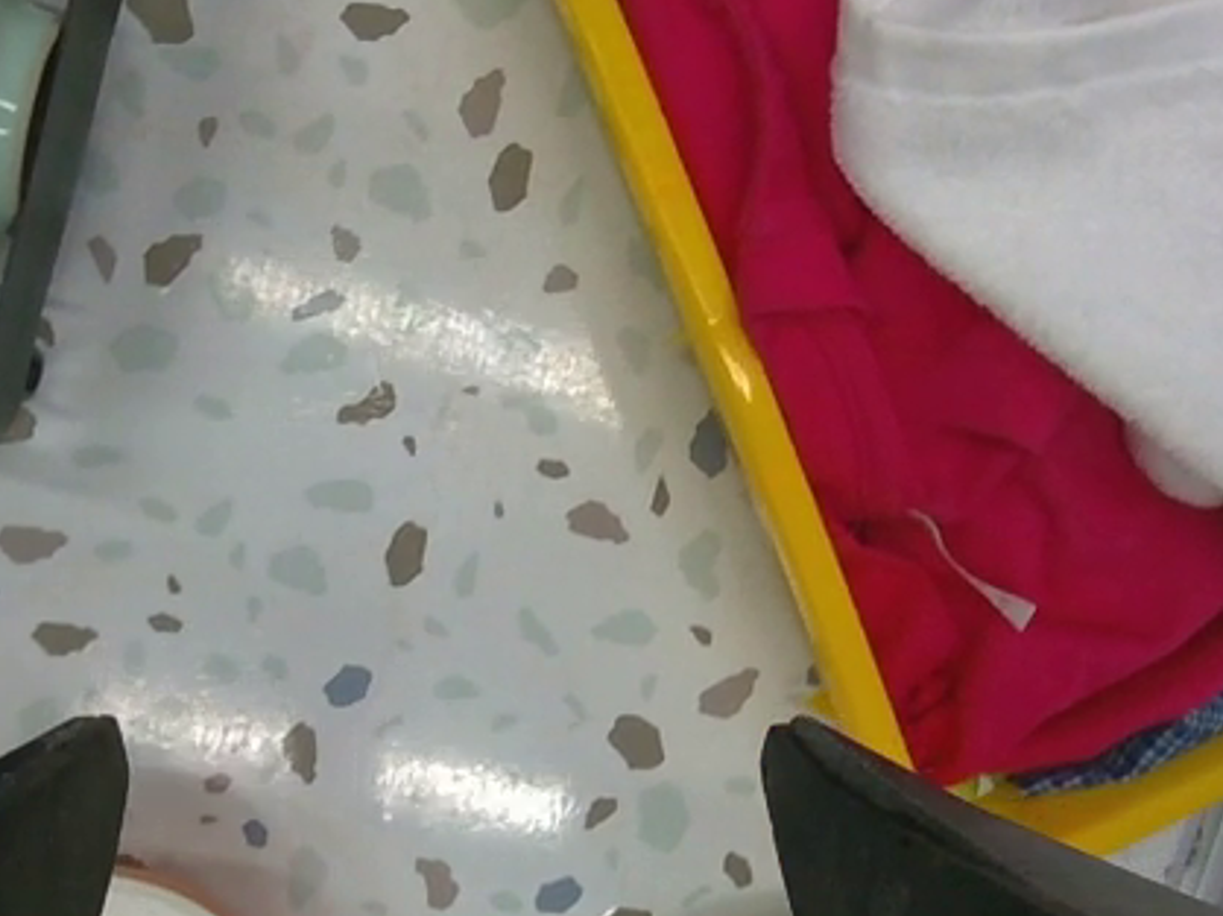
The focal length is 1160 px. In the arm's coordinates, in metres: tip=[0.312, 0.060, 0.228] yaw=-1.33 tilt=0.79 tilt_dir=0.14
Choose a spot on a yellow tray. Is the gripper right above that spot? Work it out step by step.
Yellow tray: at (1107, 817)
Where the gripper would land: (382, 599)
Error right in the picture ≈ 0.209 m
Error up in the picture ≈ -0.062 m
Picture right, in the arm's axes = (cos(yaw), sin(yaw)) = (cos(-1.33), sin(-1.33)) = (0.238, -0.971)
Picture up, in the arm's axes = (-sin(yaw), cos(yaw)) = (0.971, 0.238)
Move = error right × picture right + error up × picture up = 0.209 × (0.238, -0.971) + (-0.062) × (0.971, 0.238) = (-0.010, -0.218) m
Target = tip + move = (0.312, 0.060) + (-0.010, -0.218) = (0.302, -0.158) m
Length of the move = √((-0.010)² + (-0.218)²) = 0.218 m
Lined up (within 0.02 m)? 0.218 ≥ 0.02, so no
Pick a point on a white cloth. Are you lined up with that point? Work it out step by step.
White cloth: at (1101, 95)
Where the gripper would land: (382, 599)
Error right in the picture ≈ 0.161 m
Error up in the picture ≈ 0.122 m
Picture right, in the arm's axes = (cos(yaw), sin(yaw)) = (cos(-1.33), sin(-1.33)) = (0.238, -0.971)
Picture up, in the arm's axes = (-sin(yaw), cos(yaw)) = (0.971, 0.238)
Move = error right × picture right + error up × picture up = 0.161 × (0.238, -0.971) + 0.122 × (0.971, 0.238) = (0.157, -0.127) m
Target = tip + move = (0.312, 0.060) + (0.157, -0.127) = (0.469, -0.067) m
Length of the move = √(0.157² + (-0.127)²) = 0.202 m
Lined up (within 0.02 m)? 0.202 ≥ 0.02, so no
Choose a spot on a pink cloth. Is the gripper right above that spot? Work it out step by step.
Pink cloth: at (931, 422)
Where the gripper would land: (382, 599)
Error right in the picture ≈ 0.145 m
Error up in the picture ≈ 0.051 m
Picture right, in the arm's axes = (cos(yaw), sin(yaw)) = (cos(-1.33), sin(-1.33)) = (0.238, -0.971)
Picture up, in the arm's axes = (-sin(yaw), cos(yaw)) = (0.971, 0.238)
Move = error right × picture right + error up × picture up = 0.145 × (0.238, -0.971) + 0.051 × (0.971, 0.238) = (0.084, -0.129) m
Target = tip + move = (0.312, 0.060) + (0.084, -0.129) = (0.396, -0.069) m
Length of the move = √(0.084² + (-0.129)²) = 0.154 m
Lined up (within 0.02 m)? 0.154 ≥ 0.02, so no
